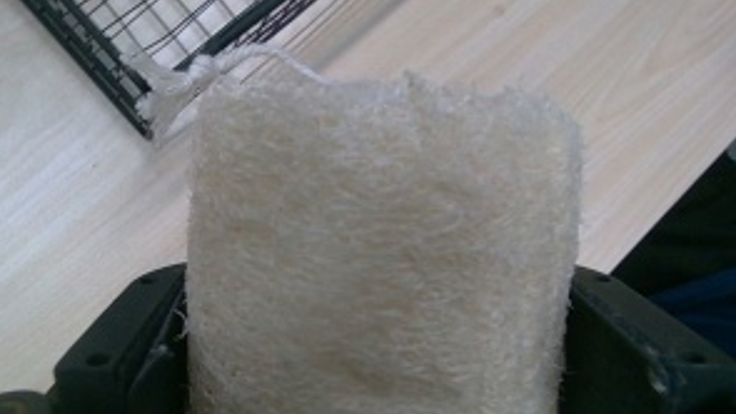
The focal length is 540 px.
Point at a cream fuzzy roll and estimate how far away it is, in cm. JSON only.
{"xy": [385, 220], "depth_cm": 6.8}
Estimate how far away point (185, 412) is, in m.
0.086
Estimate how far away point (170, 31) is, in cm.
22.0
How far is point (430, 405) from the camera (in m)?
0.073
